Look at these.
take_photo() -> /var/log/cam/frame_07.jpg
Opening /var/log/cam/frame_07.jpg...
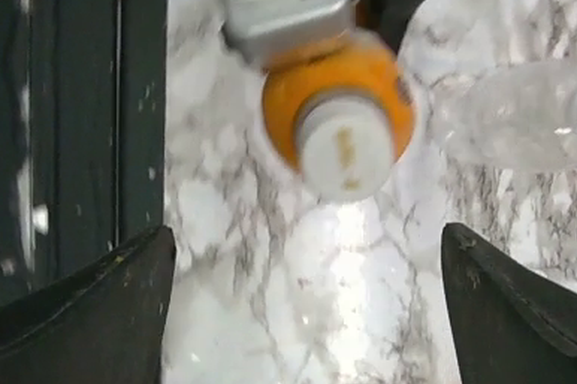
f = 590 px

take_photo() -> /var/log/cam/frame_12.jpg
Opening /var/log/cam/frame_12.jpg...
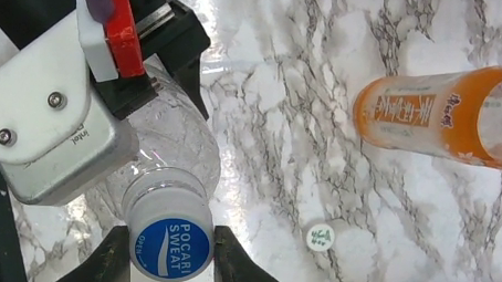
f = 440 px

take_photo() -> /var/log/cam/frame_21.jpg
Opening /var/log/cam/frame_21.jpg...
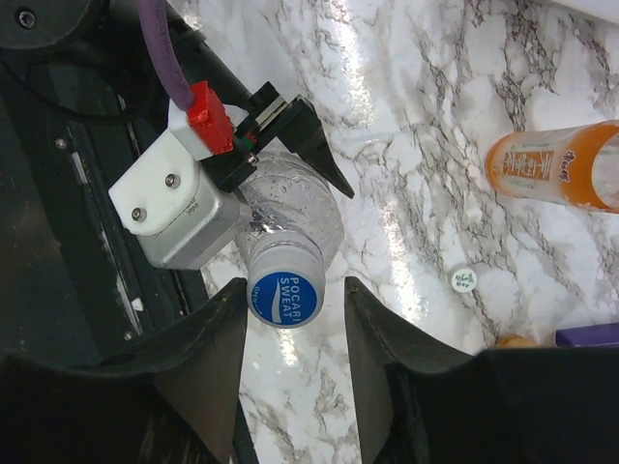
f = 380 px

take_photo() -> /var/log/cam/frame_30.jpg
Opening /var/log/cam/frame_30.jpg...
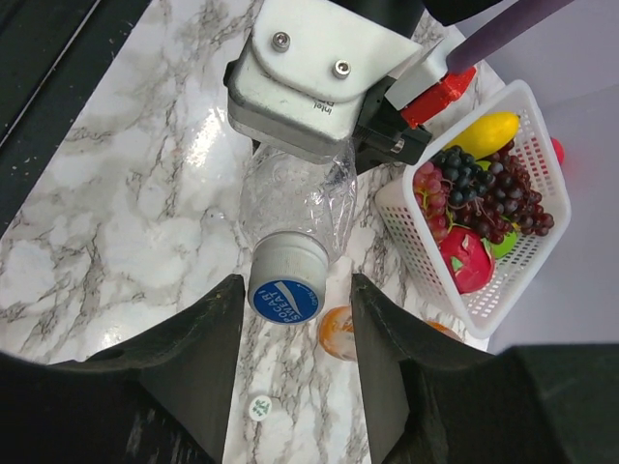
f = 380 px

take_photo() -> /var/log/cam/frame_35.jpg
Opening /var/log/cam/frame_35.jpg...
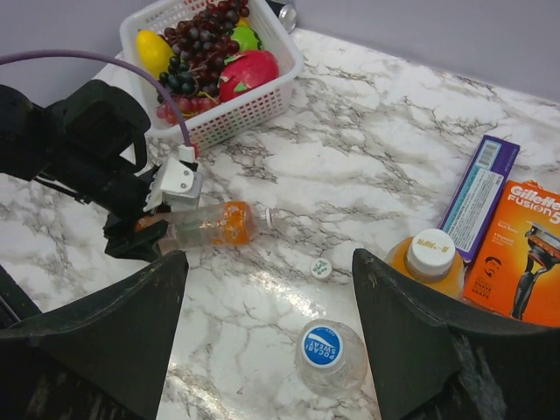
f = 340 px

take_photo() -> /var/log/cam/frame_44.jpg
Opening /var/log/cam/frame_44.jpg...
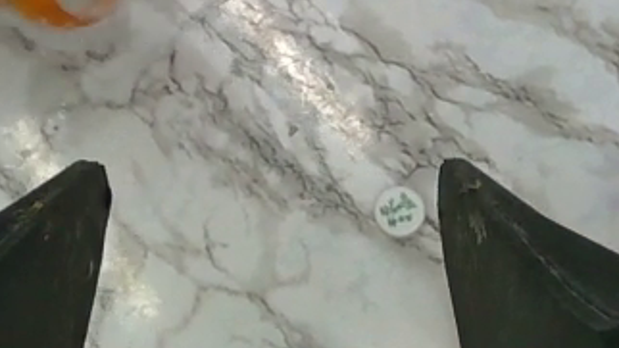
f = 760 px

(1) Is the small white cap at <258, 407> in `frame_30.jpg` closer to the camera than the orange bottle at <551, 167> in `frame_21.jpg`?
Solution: no
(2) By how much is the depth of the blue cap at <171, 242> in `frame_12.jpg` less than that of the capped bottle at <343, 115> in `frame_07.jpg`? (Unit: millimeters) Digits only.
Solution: 39
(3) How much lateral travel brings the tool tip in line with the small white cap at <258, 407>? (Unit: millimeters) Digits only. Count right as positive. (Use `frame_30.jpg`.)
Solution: -54
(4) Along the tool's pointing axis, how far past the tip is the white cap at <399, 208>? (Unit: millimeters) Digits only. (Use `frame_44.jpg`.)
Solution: 141
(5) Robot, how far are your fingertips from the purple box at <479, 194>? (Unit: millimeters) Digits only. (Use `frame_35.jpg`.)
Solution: 389
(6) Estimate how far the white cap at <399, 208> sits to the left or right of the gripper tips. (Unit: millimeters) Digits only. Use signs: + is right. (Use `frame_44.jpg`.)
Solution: 63
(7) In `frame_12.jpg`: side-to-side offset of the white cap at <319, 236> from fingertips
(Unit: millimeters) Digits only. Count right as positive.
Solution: 132
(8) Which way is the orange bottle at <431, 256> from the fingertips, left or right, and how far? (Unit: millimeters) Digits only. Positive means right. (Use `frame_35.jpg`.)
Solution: 111
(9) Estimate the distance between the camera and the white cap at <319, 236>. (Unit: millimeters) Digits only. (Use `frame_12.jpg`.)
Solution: 428
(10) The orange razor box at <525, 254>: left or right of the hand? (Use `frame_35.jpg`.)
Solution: right
